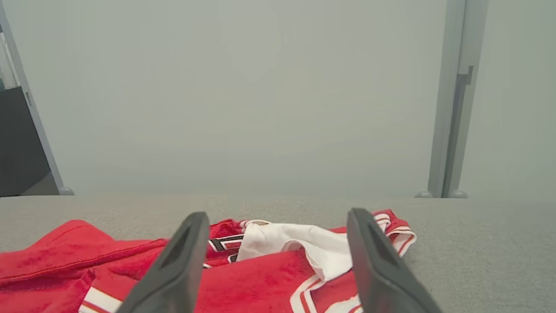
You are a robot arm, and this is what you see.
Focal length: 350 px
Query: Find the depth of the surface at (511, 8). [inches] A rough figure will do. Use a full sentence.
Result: Measured from the camera, the surface at (511, 8) is 25 in away.
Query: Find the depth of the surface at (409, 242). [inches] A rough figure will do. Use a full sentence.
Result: Measured from the camera, the surface at (409, 242) is 12 in away.
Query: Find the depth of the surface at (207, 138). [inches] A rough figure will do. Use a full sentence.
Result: Measured from the camera, the surface at (207, 138) is 33 in away.
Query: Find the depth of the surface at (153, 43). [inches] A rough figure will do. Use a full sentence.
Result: Measured from the camera, the surface at (153, 43) is 31 in away.
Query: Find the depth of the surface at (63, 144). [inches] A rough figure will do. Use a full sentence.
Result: Measured from the camera, the surface at (63, 144) is 36 in away.
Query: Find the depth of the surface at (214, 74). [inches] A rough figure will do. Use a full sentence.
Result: Measured from the camera, the surface at (214, 74) is 31 in away.
